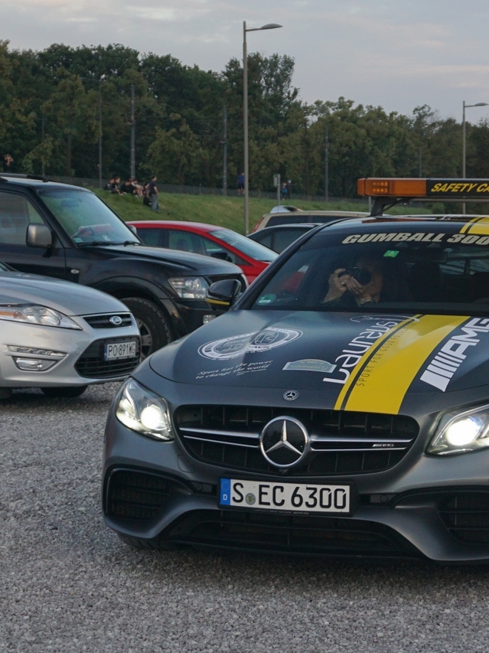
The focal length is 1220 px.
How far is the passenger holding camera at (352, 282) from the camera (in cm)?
586.7
